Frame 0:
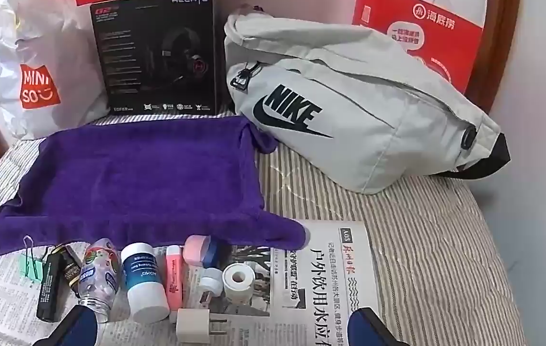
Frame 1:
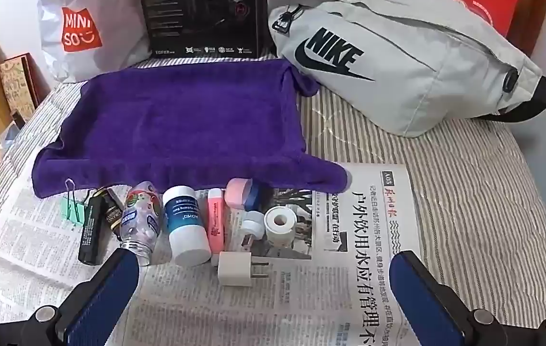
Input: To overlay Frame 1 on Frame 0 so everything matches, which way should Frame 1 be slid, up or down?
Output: Down.
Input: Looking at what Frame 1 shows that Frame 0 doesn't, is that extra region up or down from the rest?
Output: Down.
